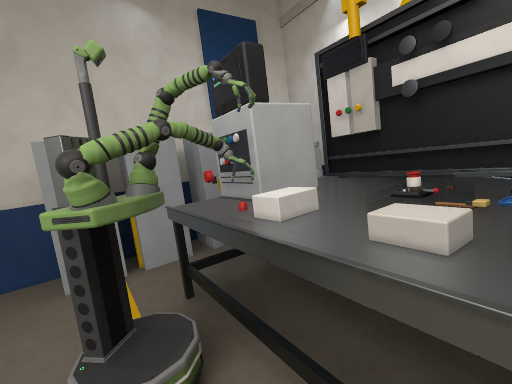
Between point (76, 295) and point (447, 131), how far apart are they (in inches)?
111.63

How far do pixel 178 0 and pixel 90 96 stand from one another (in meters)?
3.726

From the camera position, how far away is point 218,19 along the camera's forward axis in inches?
169.00

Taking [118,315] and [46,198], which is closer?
[118,315]

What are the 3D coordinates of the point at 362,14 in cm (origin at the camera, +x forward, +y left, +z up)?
(374.1, -151.5, 252.6)

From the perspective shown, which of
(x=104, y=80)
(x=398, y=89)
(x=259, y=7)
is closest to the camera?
(x=398, y=89)

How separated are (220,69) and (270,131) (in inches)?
29.61

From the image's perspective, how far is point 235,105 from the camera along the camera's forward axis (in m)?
2.127

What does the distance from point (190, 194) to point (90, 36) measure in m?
2.460

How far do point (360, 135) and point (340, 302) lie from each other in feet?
5.806

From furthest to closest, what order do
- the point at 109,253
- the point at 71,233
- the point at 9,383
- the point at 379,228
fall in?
the point at 9,383 > the point at 109,253 > the point at 71,233 > the point at 379,228

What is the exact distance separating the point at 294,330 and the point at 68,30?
4211 millimetres

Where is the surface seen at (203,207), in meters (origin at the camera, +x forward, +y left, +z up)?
(2.079, 0.415, -0.123)

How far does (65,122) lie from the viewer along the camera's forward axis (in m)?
3.298

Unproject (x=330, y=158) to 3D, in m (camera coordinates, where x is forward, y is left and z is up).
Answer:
(3.160, -0.895, 0.403)

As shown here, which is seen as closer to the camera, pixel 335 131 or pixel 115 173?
pixel 335 131

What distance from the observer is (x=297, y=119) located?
2.164 meters

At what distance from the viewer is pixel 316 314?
1.909 m

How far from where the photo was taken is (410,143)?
8.082 feet

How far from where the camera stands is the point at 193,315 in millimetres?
2095

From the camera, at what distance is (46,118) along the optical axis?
3.194 metres

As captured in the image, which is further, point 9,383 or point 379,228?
point 9,383

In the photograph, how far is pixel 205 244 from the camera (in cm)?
390.9
